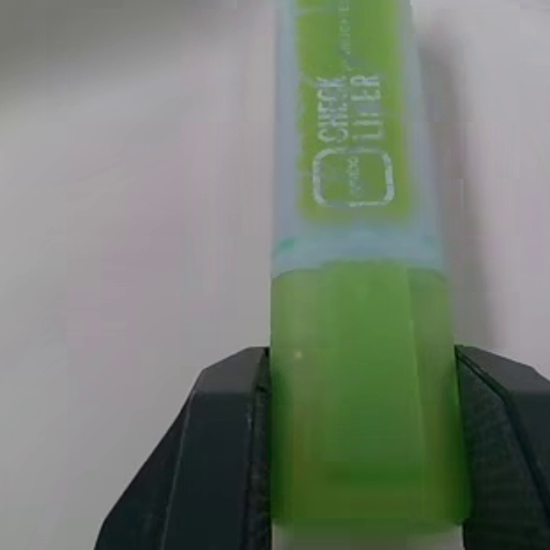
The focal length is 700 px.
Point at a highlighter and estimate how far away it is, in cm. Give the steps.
Pixel: (359, 234)
Endpoints: (272, 238), (440, 234)
Span in pixels = sqrt((440 - 272)^2 + (238 - 234)^2) = 168 px
Physical span: about 2.4 cm
Distance = focal length * physical span / span in pixels = 700 * 2.4 / 168 = 10.0 cm
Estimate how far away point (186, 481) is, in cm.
6.6
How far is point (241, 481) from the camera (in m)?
0.07
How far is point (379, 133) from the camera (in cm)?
10.6
